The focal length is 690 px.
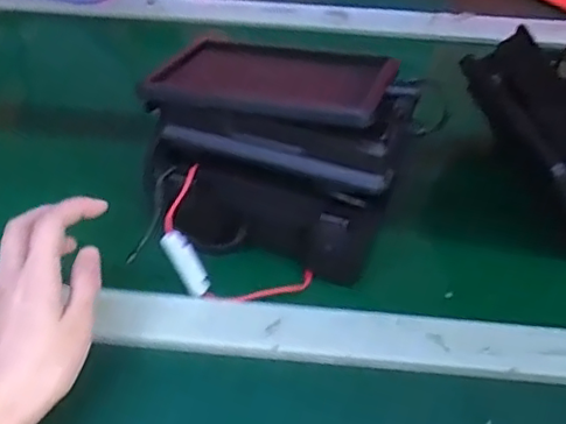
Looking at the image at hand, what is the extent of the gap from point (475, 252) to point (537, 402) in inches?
7.27

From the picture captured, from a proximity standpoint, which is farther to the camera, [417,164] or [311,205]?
[417,164]

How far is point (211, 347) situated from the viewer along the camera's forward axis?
0.476 metres

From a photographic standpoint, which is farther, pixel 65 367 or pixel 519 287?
pixel 519 287

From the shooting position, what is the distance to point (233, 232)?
545mm

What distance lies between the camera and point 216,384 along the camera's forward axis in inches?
18.32

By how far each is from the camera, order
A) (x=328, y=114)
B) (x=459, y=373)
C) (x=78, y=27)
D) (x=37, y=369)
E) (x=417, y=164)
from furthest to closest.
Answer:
1. (x=78, y=27)
2. (x=417, y=164)
3. (x=459, y=373)
4. (x=328, y=114)
5. (x=37, y=369)

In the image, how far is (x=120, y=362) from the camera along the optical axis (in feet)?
1.497

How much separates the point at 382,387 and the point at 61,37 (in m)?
0.646

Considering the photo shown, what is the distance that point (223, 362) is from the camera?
1.551ft

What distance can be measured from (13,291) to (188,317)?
13.5cm

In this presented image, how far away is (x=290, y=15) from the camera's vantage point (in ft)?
2.604

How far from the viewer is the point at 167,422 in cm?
44.7

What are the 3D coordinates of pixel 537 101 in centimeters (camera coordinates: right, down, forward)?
(21.0, -9.1, 58.7)

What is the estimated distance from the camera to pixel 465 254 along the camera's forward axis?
0.641 meters

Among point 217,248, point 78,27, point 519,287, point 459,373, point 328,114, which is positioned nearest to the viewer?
point 328,114

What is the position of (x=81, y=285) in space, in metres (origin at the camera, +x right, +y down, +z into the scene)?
(-0.124, 0.045, 0.419)

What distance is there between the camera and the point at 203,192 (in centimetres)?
52.9

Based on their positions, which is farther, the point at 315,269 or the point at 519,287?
the point at 519,287

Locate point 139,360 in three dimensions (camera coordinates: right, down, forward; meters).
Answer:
(-0.096, 0.100, 0.461)

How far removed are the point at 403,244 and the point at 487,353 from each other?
0.574ft

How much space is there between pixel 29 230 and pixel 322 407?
0.224m

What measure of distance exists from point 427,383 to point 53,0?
2.015 ft
